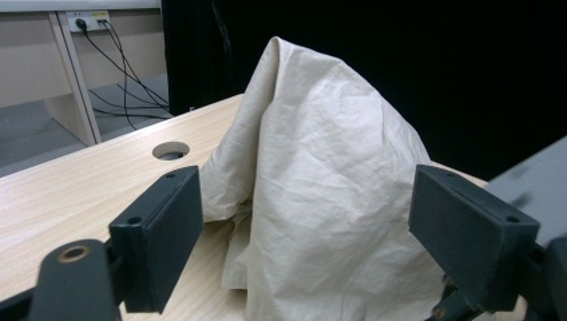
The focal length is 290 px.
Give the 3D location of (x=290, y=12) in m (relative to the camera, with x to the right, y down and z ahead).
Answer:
(0.031, -0.577, 1.123)

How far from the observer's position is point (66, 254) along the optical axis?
0.061 metres

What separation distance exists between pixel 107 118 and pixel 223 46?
3.258 ft

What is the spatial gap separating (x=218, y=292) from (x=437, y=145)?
0.988m

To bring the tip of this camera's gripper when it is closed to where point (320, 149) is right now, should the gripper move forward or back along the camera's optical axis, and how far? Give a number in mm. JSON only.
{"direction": "forward", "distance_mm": 79}

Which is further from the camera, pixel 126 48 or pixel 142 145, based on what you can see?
pixel 126 48

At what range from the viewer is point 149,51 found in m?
1.555

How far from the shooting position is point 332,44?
1.085m

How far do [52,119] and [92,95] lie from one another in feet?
1.020

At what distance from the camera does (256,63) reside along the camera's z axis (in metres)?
1.305

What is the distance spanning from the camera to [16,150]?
4.926 feet

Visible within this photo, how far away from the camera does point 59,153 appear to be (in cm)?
151.5

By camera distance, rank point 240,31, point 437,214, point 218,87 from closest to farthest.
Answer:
1. point 437,214
2. point 240,31
3. point 218,87

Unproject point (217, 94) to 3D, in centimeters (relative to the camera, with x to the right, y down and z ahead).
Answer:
(-33.1, -33.6, 146.3)

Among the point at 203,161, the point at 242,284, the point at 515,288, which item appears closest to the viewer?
the point at 515,288

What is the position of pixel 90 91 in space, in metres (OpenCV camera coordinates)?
(-1.355, -0.488, 2.024)

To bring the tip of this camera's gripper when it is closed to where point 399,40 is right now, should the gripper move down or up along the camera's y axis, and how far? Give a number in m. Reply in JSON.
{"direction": "up", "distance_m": 0.405}

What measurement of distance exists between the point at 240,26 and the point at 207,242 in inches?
47.39

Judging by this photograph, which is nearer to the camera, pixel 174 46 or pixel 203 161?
pixel 203 161

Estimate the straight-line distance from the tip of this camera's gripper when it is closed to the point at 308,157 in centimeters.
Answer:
7.9

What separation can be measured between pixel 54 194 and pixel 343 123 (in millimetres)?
323

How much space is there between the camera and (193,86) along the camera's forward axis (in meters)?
1.450

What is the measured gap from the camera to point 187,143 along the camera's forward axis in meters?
0.428

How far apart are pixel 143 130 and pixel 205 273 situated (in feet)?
0.945

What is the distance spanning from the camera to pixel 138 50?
1.507 meters

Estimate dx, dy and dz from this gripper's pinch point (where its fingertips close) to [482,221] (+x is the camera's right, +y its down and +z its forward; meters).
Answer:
(0.038, 0.007, -0.045)

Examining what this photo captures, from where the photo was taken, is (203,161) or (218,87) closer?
(203,161)
